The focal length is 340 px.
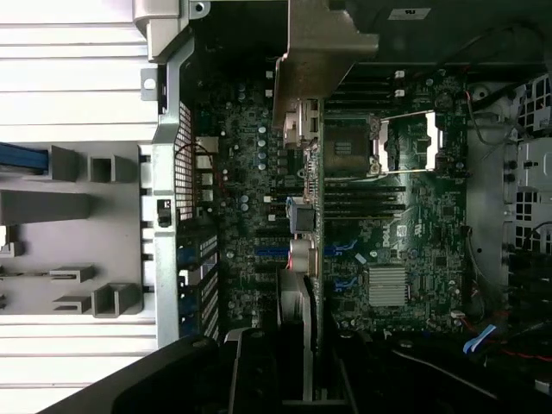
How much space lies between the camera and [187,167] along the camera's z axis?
1.101 ft

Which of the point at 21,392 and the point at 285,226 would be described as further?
the point at 21,392

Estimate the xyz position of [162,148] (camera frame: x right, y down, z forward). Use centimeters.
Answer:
(-7.9, -4.4, 23.9)

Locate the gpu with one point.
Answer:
(310, 216)

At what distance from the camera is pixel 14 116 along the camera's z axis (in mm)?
410

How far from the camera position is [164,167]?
24.0cm

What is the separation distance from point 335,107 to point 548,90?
220 mm

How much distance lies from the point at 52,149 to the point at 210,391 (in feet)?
1.21

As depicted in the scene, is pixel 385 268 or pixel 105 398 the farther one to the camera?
pixel 385 268

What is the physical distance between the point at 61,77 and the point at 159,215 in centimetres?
29.2

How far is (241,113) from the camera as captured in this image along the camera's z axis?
38.6cm

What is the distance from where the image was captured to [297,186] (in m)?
0.39

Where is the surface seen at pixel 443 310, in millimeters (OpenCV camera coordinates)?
(197, 116, 393)

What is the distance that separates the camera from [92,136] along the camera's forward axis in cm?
40.8

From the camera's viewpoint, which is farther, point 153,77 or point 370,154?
point 370,154

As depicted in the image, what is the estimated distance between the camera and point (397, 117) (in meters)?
0.36

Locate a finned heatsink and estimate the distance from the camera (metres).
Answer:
(385, 285), 0.386 metres

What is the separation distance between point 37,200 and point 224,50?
23.0 cm

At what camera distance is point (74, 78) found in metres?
0.41
